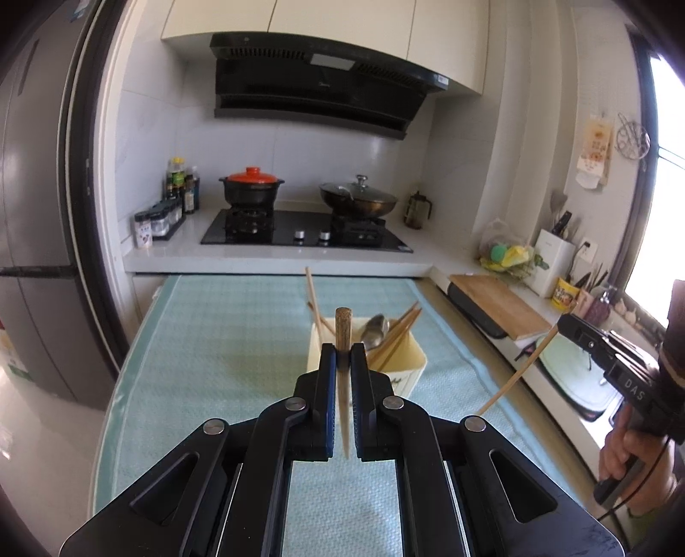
Prompt: Verify: the point at [345, 488] has smaller depth from the camera than the point at [128, 271].
A. Yes B. No
Response: A.

Prompt: I'd like the distance from the camera to the point at [388, 131].
A. 107.4 centimeters B. 163.9 centimeters
Response: A.

Prompt: Tell me how far into the scene the point at [233, 252] sits, measured from the camera.
A. 136.9 centimeters B. 73.0 centimeters
Response: B.

Prompt: I need the actual distance from the point at [449, 222] to the point at [128, 271], not the on-screen one.
A. 455.7 centimeters B. 240.6 centimeters C. 127.0 centimeters D. 67.1 centimeters
Response: C.

Prompt: What's the depth to the point at [128, 399]?
A. 31.2 centimeters B. 20.8 centimeters
Response: A.

Prompt: Check whether the point at [469, 382] lies at a greater depth than the point at [449, 222].
A. No B. Yes
Response: A.

